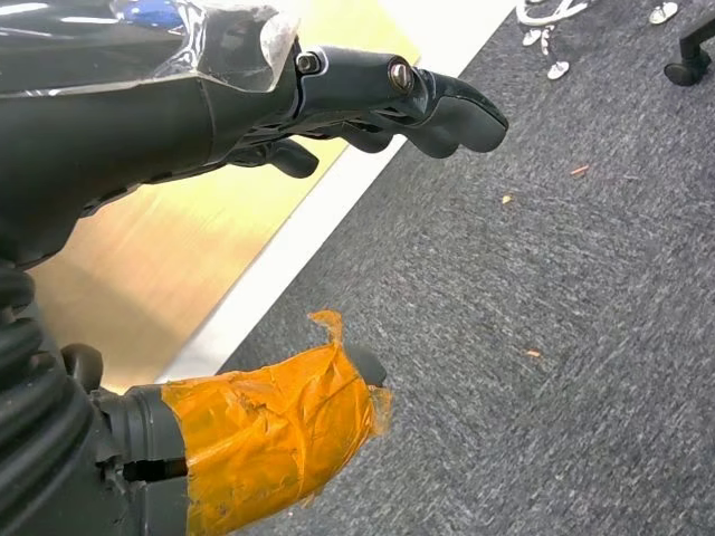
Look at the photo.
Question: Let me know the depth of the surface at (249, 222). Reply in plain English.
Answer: Around 81.5 centimeters.

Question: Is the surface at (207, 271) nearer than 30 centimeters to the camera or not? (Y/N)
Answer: N

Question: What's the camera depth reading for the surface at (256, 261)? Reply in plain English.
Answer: Looks like 85.1 centimeters.

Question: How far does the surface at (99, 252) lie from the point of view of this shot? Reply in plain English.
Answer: Looks like 78.2 centimeters.

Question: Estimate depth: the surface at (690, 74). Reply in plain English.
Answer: Estimated at 49.5 centimeters.

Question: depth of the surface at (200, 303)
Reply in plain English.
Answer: Approximately 86.7 centimeters.

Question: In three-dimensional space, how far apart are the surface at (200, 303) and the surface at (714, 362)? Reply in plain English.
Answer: approx 74.8 centimeters

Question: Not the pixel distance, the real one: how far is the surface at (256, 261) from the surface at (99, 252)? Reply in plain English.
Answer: Just about 24.7 centimeters.

